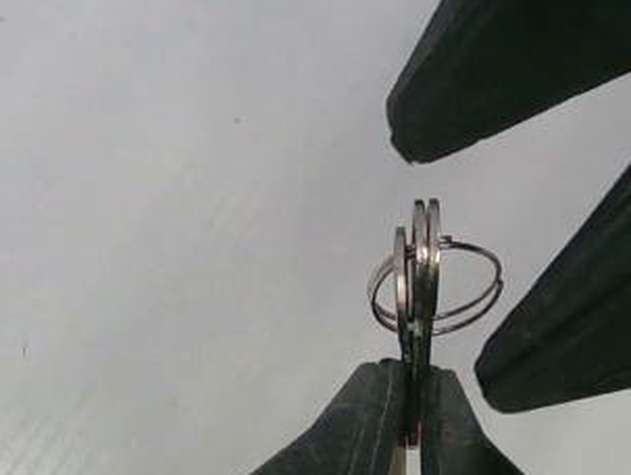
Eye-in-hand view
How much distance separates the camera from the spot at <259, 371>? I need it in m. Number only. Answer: 0.277
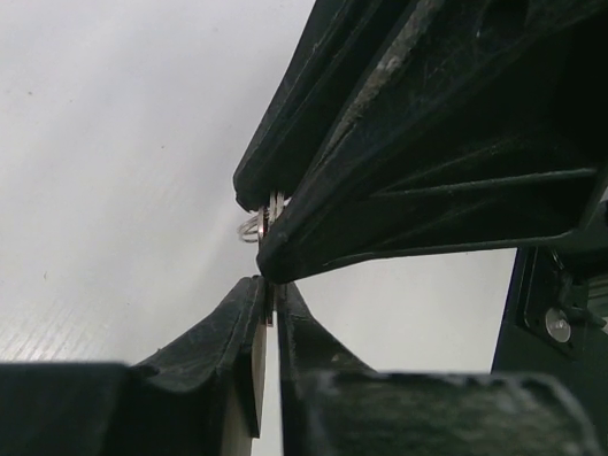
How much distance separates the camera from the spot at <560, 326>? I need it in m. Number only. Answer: 0.394
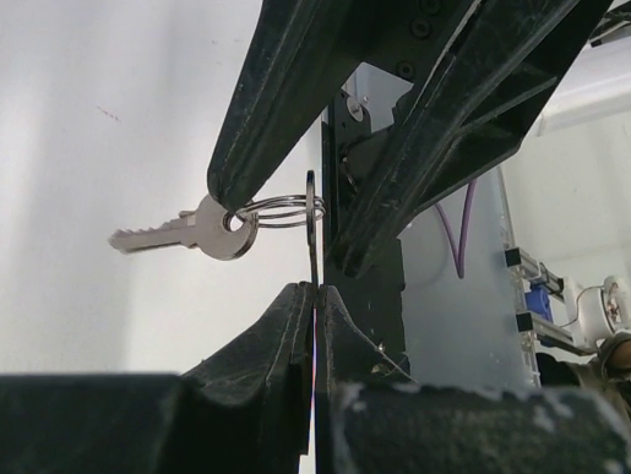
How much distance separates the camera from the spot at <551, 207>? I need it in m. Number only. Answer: 2.375
